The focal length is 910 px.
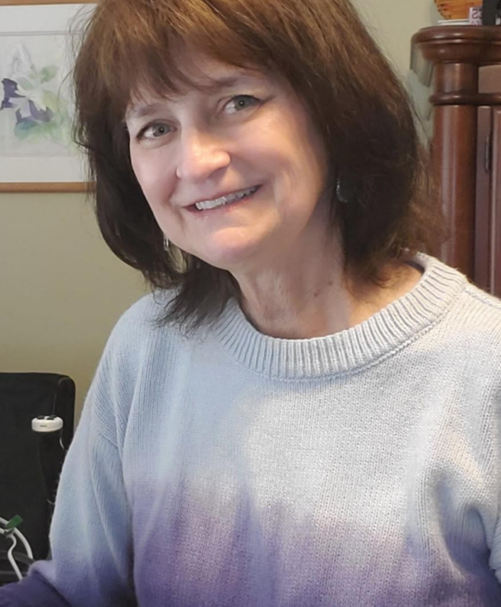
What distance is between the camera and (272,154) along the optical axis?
0.77 m

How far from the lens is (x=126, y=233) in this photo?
97 cm

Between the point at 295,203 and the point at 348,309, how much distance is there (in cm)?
13

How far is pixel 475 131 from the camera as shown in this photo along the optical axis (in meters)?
1.54

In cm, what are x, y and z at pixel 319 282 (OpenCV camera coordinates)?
(7, -2, 87)

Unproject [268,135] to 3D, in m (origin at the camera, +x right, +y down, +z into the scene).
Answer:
(0.02, -0.14, 0.77)

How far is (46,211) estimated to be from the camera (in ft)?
7.20

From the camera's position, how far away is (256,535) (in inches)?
33.0

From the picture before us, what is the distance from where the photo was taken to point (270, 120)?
77cm

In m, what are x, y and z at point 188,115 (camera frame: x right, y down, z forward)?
(-0.05, -0.16, 0.76)

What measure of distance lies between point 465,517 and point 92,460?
1.31 feet

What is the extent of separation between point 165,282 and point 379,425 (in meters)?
0.30

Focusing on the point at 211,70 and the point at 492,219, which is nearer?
the point at 211,70

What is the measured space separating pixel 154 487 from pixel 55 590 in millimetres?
157

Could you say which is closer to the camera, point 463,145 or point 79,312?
point 463,145

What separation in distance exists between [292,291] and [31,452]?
0.98 metres

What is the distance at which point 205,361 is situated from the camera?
927mm

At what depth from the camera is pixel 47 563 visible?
96 centimetres

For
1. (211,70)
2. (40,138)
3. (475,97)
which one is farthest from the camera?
(40,138)

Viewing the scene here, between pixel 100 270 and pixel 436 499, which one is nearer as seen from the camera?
pixel 436 499

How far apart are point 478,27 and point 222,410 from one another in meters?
0.91

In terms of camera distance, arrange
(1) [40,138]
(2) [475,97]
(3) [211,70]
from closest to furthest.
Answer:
1. (3) [211,70]
2. (2) [475,97]
3. (1) [40,138]

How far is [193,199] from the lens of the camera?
785 mm
